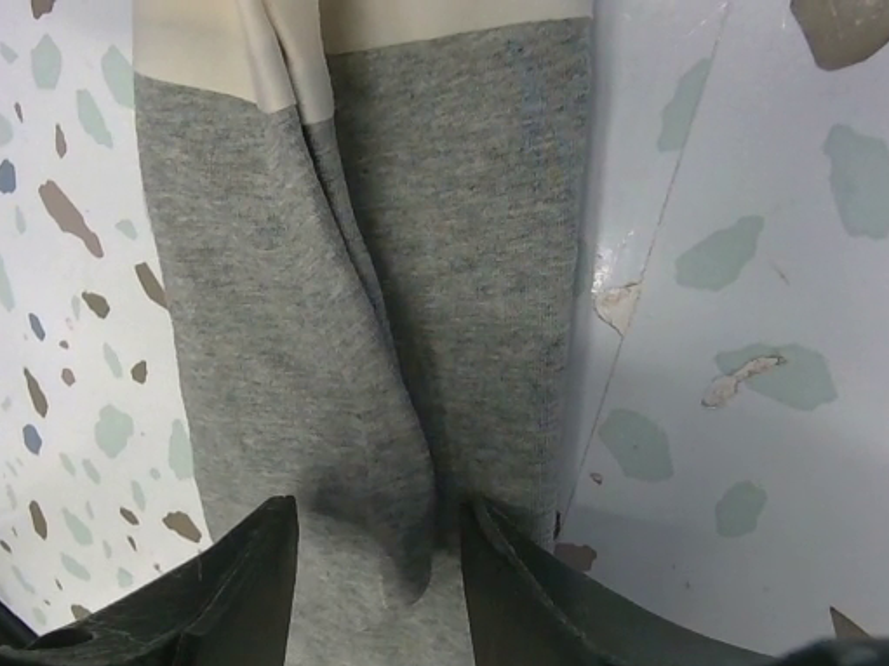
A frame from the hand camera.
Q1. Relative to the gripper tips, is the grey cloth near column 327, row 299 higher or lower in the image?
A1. Higher

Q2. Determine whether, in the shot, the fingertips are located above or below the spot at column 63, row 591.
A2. Above

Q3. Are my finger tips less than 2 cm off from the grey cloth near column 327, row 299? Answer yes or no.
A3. No

